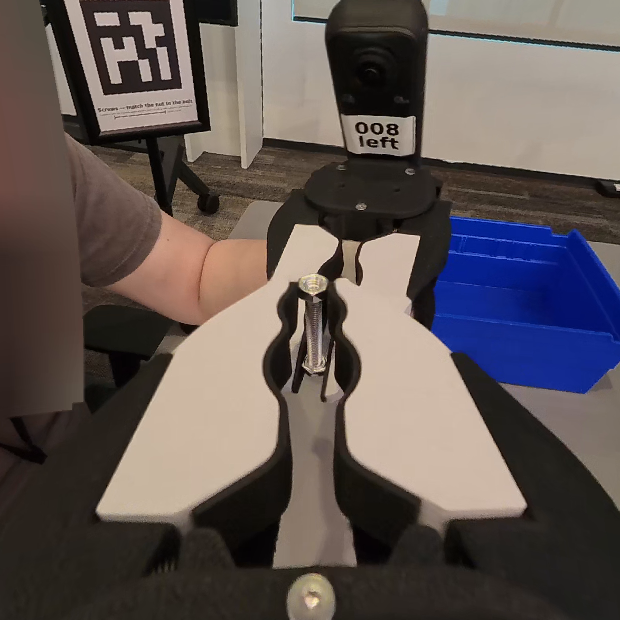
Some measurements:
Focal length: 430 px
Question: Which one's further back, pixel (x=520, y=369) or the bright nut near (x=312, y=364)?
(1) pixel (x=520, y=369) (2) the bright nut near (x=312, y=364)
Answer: 1

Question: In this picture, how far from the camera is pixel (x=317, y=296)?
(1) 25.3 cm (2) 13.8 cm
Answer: 2

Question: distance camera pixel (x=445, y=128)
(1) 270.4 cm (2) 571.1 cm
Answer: 1

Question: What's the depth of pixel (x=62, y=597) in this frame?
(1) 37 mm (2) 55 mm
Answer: 2

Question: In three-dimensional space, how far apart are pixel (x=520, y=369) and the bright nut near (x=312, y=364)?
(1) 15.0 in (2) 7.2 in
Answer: 1

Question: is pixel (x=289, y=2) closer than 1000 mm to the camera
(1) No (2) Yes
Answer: 1

